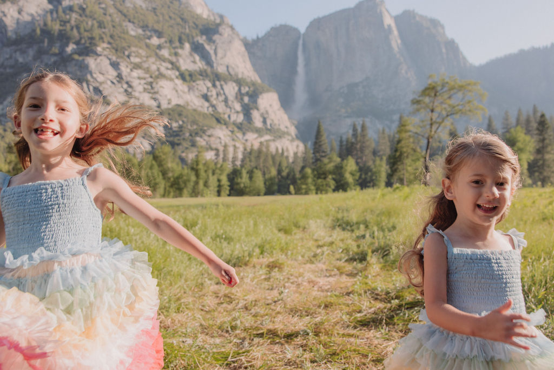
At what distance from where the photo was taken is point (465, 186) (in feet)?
5.53

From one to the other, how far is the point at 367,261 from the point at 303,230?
344 cm

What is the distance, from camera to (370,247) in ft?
19.8

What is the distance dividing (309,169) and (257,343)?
225 ft

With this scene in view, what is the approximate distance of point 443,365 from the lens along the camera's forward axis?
1532 millimetres

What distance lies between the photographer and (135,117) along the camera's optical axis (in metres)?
2.39

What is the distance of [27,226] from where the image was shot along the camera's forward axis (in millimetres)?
1730

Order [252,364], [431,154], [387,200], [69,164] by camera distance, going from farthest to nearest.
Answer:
[431,154] > [387,200] > [252,364] > [69,164]

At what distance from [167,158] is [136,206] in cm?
7009

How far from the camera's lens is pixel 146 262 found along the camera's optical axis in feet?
6.33

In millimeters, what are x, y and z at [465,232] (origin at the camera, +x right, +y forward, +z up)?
(1015, 1744, -253)

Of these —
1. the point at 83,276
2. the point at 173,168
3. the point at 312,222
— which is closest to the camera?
the point at 83,276

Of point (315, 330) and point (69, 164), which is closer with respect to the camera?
point (69, 164)

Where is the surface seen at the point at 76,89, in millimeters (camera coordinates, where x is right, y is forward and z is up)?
(-1262, 2035, 598)

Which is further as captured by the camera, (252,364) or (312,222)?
(312,222)

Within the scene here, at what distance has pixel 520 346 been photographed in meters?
1.36

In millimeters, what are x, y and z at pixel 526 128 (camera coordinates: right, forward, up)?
(54851, 71188, 12480)

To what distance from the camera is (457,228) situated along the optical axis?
5.86 feet

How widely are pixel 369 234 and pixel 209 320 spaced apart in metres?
4.70

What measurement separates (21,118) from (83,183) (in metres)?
0.56

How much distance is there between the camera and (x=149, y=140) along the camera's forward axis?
2980 mm

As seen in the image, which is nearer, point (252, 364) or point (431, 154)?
point (252, 364)

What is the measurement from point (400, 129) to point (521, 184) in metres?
28.2
